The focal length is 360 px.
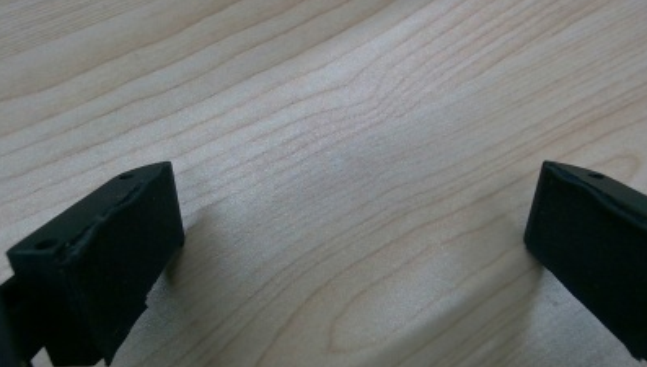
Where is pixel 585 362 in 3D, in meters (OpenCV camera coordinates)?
(0.064, 0.044, 0.085)

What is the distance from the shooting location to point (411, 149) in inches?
4.24

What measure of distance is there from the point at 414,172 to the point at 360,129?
21mm

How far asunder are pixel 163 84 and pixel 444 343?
0.375ft

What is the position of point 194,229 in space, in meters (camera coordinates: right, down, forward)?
(-0.036, 0.013, 0.100)

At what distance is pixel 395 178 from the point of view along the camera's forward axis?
0.342 ft

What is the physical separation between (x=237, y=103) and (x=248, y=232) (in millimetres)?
43

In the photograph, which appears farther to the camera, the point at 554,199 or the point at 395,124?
the point at 395,124

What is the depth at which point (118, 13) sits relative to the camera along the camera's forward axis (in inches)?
5.08

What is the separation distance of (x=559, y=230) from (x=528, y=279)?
0.023 metres

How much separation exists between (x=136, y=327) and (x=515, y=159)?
0.116m

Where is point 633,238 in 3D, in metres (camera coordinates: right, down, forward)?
(0.054, 0.010, 0.060)

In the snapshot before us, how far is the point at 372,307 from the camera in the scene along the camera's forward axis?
0.298ft

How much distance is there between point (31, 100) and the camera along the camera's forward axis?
0.116m

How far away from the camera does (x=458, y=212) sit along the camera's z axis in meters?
0.100

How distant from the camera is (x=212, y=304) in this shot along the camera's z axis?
0.092m

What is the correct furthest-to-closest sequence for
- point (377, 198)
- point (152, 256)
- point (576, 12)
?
point (576, 12) > point (377, 198) > point (152, 256)

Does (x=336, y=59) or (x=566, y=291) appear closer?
(x=566, y=291)

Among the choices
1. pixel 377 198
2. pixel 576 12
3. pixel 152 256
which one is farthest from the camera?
pixel 576 12

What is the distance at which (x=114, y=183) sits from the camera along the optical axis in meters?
0.075

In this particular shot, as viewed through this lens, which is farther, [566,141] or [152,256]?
[566,141]

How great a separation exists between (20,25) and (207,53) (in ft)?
0.228

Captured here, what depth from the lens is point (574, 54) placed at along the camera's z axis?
0.121 meters
